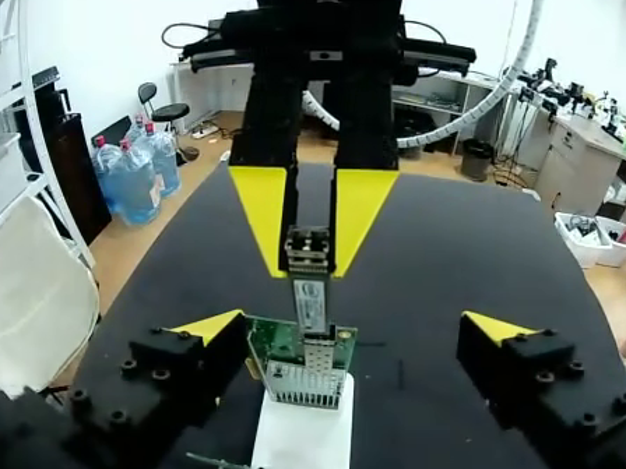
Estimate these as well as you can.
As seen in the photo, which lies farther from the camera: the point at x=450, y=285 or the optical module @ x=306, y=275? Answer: The point at x=450, y=285
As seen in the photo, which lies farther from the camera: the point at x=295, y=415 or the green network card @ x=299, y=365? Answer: The point at x=295, y=415
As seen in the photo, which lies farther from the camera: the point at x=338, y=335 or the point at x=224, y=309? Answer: The point at x=224, y=309
